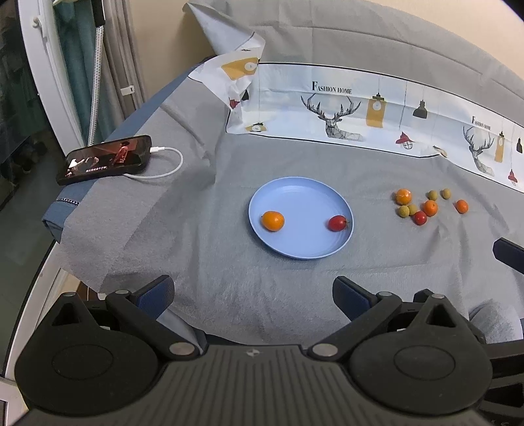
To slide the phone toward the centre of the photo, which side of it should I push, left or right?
left
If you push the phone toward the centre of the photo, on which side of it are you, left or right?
left
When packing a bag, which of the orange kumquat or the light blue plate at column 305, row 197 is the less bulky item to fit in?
the orange kumquat
